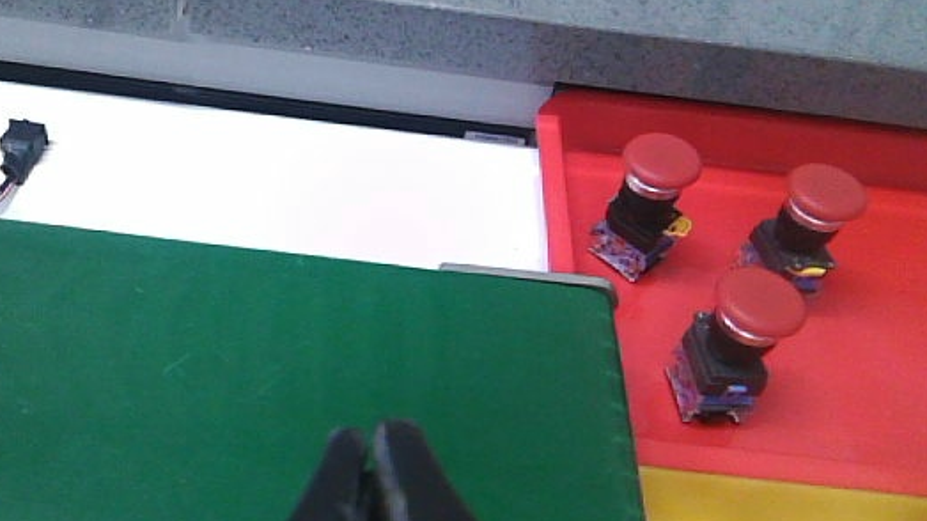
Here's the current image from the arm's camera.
how wide would u say the domed red button at <660, 160> is
(in millimetres) Digits only.
36

Depth reading at the red tray at <844, 417> in millimetres? Digits only.
428

I want to know how far the domed red button at <660, 160> is from the camera. (in millimetres) Digits only.
428

